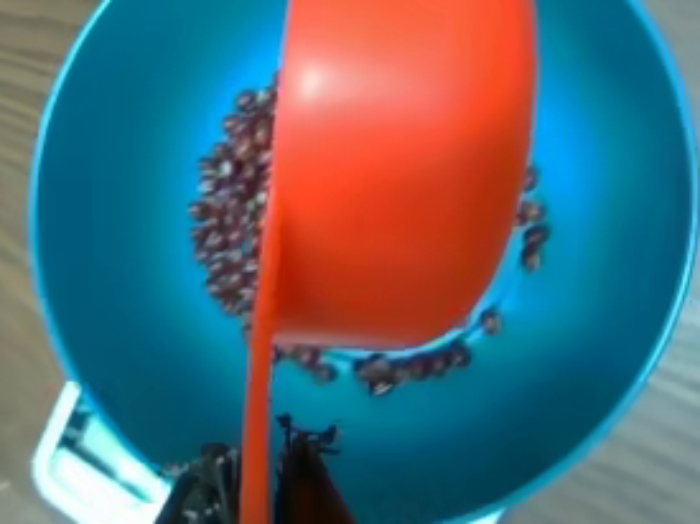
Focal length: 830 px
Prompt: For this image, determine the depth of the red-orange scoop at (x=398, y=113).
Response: Approximately 8.2 cm.

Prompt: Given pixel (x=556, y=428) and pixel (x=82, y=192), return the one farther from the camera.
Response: Pixel (x=82, y=192).

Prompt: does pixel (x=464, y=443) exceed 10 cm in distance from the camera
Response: Yes.

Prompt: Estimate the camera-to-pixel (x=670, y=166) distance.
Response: Approximately 19.0 cm.

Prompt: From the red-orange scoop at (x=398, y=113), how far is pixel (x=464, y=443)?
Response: Approximately 15.8 cm.

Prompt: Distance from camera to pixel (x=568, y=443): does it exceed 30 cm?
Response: No.

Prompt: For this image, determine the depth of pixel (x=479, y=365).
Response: Approximately 24.6 cm.

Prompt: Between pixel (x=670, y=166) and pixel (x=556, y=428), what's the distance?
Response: Approximately 6.5 cm.

